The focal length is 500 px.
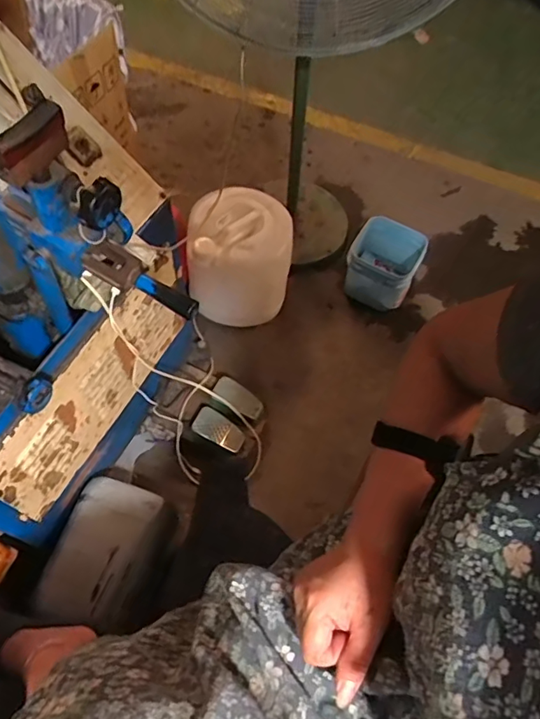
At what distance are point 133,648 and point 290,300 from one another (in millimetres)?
1182

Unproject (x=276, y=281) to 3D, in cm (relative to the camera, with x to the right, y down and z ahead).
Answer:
(1.8, -22.9, 147.9)

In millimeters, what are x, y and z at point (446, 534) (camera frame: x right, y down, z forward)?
(111, 110, 318)

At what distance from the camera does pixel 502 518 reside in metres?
0.274

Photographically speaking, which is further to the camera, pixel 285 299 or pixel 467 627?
pixel 285 299

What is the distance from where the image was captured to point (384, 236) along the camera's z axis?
5.643 feet

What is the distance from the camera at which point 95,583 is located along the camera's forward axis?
1092mm

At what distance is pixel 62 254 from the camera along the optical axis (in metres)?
0.606

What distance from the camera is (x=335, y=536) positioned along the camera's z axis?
0.523 metres

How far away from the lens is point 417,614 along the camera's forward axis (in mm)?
340

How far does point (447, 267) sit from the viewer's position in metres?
1.744

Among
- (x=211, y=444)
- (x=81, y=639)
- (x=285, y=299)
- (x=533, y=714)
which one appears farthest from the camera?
(x=285, y=299)

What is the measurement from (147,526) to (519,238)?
1.721 metres

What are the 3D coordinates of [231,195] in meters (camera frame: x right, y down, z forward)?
(-0.106, -0.453, 1.393)

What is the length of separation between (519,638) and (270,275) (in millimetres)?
1263

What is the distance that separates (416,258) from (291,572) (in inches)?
54.18

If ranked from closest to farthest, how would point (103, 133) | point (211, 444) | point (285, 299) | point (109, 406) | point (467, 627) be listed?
point (467, 627) < point (103, 133) < point (109, 406) < point (211, 444) < point (285, 299)

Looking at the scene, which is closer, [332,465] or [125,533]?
[125,533]

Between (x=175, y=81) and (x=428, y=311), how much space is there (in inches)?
58.25

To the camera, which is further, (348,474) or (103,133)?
(348,474)

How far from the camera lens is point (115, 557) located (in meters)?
1.105

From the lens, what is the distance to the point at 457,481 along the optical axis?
336 mm

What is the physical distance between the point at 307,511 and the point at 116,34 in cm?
125.0
